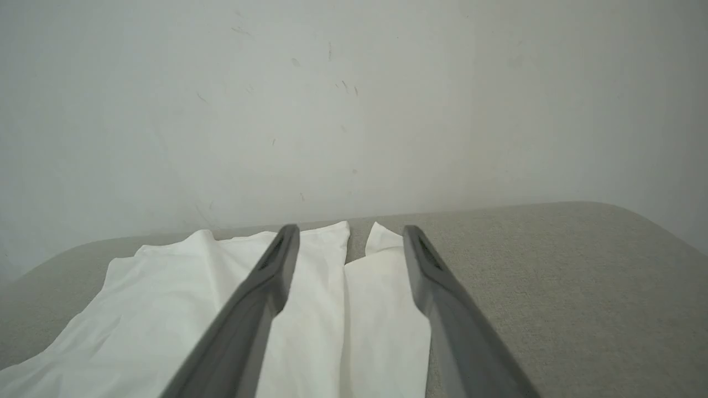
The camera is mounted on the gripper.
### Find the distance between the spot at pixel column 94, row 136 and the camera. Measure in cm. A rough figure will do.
57 cm

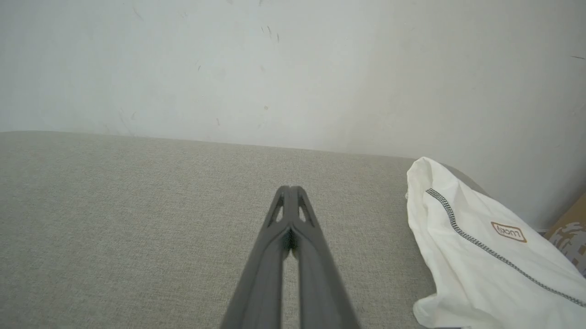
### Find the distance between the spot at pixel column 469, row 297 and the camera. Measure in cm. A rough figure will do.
17 cm

